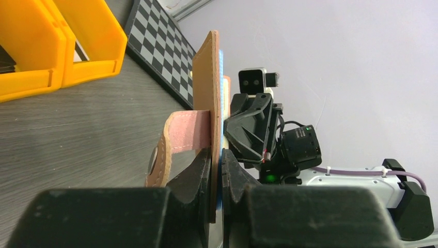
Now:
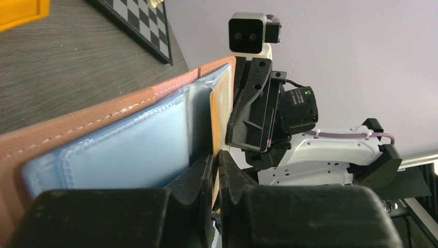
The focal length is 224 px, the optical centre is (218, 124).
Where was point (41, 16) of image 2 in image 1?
[115, 73]
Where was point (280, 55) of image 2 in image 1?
[303, 113]
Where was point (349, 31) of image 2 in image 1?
[366, 90]
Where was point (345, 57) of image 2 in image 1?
[368, 113]
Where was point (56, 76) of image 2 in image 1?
[115, 113]
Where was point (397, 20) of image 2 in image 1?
[414, 79]
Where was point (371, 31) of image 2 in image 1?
[388, 89]
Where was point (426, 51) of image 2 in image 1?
out of view
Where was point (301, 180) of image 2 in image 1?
hidden
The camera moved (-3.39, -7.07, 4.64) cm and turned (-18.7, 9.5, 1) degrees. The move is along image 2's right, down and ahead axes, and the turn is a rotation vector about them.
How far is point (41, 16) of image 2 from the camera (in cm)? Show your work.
Match in image 1: (115, 73)
Lens distortion: small
Without the rotation = (115, 73) rotated by (18.7, -9.5, -1) degrees = (43, -22)
Shift in y = -22 - 16 = -38 px
Pixels from centre = -22 - 124 = -146 px
Depth = (focal length × move down - pixels from centre × move ahead) / shift = (224 × (-7.07) - (-146) × 4.64) / (-38) = (-1583.68 - (-677.44)) / (-38) = -906.24 / (-38) = 23.8 cm
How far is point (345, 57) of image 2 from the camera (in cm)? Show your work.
Match in image 1: (368, 113)
Lens distortion: small
Without the rotation = (368, 113) rotated by (18.7, -9.5, -1) degrees = (326, 38)
Shift in x = 326 - 345 = -19 px
Pixels from centre = 326 - 218 = 108 px
Depth = (focal length × move right - pixels from centre × move ahead) / shift = (224 × (-3.39) - 108 × 4.64) / (-19) = (-759.36 - 501.12) / (-19) = -1260.48 / (-19) = 66.3 cm
